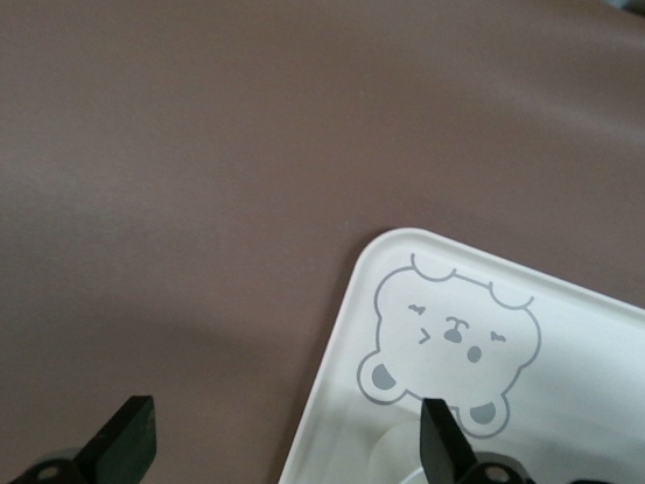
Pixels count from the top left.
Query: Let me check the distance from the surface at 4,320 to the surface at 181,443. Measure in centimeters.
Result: 12.7
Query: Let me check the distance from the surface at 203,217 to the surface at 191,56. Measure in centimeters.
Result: 10.1
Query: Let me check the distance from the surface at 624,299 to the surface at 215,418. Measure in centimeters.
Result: 25.7
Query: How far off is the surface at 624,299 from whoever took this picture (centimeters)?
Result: 27.6
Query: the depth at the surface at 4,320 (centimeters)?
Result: 26.0
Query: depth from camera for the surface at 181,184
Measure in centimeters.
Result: 27.2
